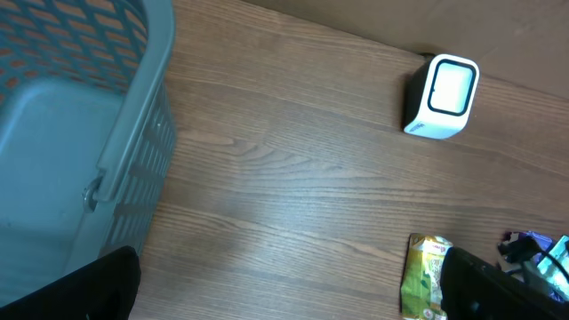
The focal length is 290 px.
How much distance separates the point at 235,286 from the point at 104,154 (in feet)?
1.059

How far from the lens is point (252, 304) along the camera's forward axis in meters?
0.432

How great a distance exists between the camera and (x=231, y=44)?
1.637 feet

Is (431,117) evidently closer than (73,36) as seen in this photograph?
No

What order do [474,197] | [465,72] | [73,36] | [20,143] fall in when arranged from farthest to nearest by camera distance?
1. [474,197]
2. [465,72]
3. [20,143]
4. [73,36]

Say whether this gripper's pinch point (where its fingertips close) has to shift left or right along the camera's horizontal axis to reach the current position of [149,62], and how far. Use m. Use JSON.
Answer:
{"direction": "left", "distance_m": 0.090}

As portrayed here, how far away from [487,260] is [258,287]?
1.330ft

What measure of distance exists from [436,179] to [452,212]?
6.5 cm

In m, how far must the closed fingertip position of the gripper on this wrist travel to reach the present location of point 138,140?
0.141

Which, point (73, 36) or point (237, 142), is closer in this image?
point (73, 36)

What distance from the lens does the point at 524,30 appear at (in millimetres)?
453

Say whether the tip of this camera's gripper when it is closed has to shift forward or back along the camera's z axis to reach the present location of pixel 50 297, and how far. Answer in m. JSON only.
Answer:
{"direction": "back", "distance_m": 0.032}

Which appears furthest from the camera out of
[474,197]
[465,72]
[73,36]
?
[474,197]

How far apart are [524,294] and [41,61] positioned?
509 mm

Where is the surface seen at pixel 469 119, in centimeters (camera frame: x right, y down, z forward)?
(35.2, -8.0, 55.0)

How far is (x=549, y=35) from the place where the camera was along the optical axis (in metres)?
0.452

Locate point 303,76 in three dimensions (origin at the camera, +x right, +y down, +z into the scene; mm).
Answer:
(30, -149, 510)

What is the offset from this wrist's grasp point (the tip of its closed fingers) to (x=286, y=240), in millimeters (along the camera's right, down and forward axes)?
(2, 92, 361)

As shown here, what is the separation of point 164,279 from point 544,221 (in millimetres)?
678

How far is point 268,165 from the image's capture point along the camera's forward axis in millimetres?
473

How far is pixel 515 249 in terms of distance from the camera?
38.6 cm

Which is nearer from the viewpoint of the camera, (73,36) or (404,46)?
(73,36)

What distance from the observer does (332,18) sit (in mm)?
518

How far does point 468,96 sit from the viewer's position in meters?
0.468

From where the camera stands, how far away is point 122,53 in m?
0.312

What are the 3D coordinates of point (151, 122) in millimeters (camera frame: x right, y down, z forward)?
(-127, -37, 271)

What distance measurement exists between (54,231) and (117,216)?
23.8 centimetres
